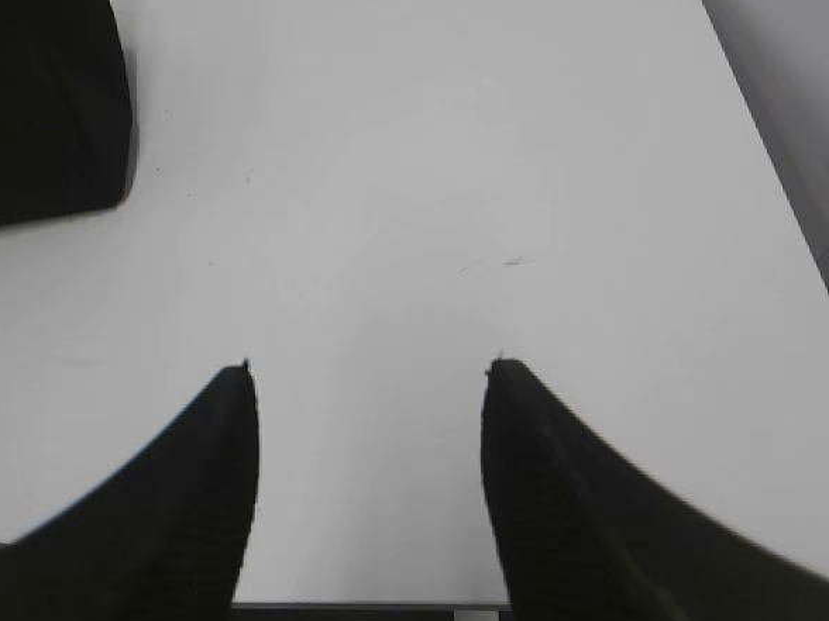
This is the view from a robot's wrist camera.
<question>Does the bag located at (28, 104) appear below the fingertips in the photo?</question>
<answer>Nope</answer>
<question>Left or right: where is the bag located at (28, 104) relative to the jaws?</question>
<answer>Left!</answer>
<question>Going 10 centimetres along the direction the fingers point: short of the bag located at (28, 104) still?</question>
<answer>Yep</answer>
